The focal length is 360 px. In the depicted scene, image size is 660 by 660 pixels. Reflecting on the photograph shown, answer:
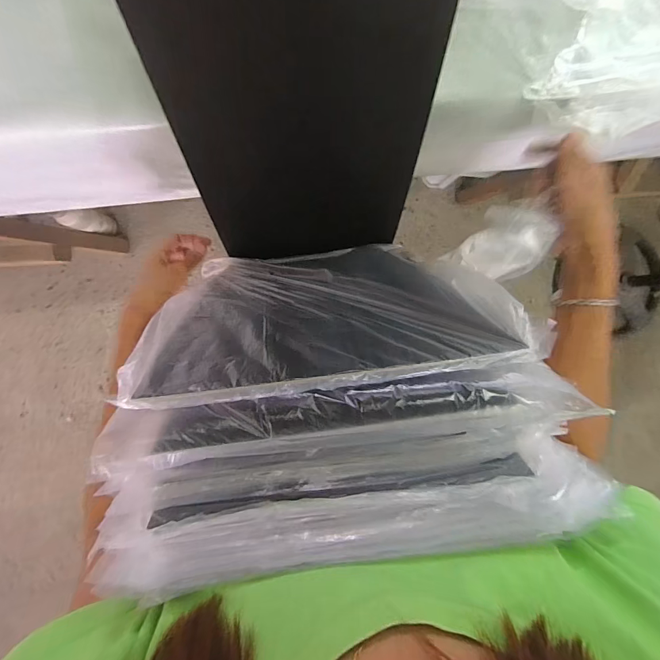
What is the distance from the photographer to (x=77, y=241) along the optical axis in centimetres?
115.2

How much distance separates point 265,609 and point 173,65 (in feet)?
1.44

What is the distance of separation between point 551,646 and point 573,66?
47.9 centimetres

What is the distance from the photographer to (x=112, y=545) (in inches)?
8.69

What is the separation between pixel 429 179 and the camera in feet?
3.83

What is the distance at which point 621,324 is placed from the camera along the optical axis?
1.20m

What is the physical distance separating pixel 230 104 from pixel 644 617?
517mm

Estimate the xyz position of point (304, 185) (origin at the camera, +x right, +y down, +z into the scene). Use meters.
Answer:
(-0.034, -0.195, 0.489)

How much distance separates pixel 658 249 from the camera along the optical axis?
1.19 meters

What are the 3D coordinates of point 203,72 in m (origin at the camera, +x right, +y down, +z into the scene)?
(-0.125, -0.255, 0.360)

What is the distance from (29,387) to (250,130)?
1.10 meters

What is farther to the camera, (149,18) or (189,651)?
(149,18)

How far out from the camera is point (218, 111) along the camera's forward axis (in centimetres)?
39.2

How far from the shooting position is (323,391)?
0.735ft

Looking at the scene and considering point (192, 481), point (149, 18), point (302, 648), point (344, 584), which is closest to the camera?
point (302, 648)

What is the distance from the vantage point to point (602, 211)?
36.0cm

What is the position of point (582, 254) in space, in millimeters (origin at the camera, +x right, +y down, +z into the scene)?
(253, -76, 363)

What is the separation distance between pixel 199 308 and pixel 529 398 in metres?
0.27

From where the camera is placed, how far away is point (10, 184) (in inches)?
18.90

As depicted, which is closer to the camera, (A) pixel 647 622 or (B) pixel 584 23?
(A) pixel 647 622

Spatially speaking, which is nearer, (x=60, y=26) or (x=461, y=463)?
(x=461, y=463)

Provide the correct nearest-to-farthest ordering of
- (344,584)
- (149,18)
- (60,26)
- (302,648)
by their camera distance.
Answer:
(302,648) < (344,584) < (149,18) < (60,26)

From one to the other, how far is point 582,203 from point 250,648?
44.7 centimetres
